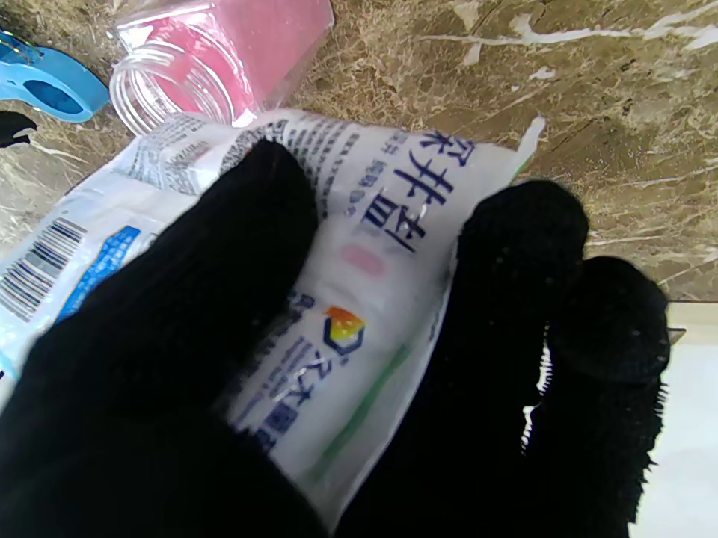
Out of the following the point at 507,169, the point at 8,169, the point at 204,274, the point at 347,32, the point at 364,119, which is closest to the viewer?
the point at 204,274

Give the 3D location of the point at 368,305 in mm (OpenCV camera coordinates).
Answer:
(2, 7, 76)

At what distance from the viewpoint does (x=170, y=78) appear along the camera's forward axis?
159 millimetres

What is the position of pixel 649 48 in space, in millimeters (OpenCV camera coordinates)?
(154, -117, 229)

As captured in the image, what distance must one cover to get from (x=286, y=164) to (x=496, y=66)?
22.2 cm

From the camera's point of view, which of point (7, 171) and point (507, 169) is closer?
point (507, 169)

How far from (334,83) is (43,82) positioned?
0.254m

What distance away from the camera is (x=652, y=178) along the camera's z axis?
29.5cm

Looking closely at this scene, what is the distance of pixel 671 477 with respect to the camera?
38.1 centimetres

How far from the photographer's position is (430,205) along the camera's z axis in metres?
0.084

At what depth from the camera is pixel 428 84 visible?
0.272 meters

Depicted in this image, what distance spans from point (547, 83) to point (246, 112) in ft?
0.600

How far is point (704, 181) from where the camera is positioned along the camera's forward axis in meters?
0.289

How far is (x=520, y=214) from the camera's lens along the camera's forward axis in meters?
0.073

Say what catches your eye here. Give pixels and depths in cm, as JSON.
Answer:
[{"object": "bag", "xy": [359, 246], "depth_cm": 8.0}]

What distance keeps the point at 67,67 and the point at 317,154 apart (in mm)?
336

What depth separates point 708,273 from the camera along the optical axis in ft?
1.181

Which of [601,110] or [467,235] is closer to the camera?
[467,235]
